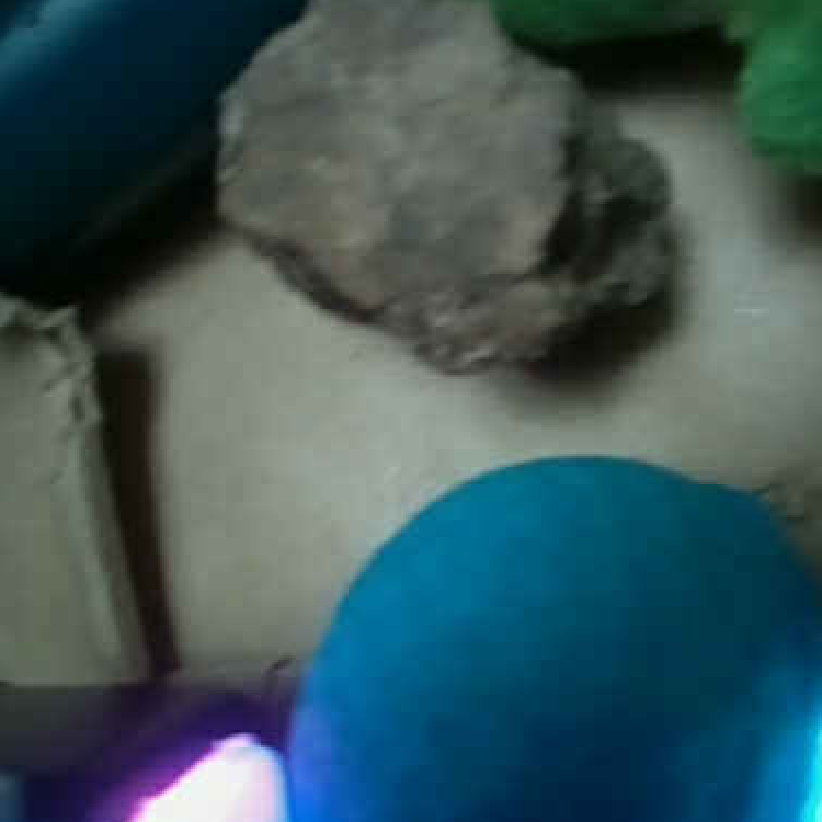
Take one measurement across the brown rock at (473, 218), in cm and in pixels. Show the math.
Physical span: about 3.0 cm
Opposite edges: (276, 34), (583, 322)
Span in the image = sqrt((583 - 276)^2 + (322 - 34)^2) = 421 px
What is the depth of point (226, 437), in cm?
7.8
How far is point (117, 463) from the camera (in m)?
0.08
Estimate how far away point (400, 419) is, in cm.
7.4
